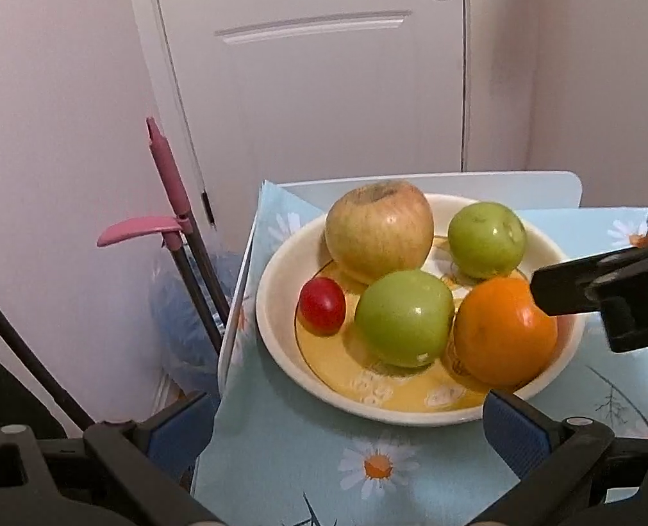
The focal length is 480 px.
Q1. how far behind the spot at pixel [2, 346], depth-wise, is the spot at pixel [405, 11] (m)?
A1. By about 0.455 m.

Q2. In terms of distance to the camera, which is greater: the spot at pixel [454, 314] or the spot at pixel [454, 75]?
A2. It's the spot at pixel [454, 75].

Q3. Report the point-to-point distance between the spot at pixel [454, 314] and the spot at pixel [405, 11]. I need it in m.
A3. Somewhere around 1.033 m.

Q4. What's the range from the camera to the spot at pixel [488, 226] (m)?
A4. About 0.294 m from the camera.

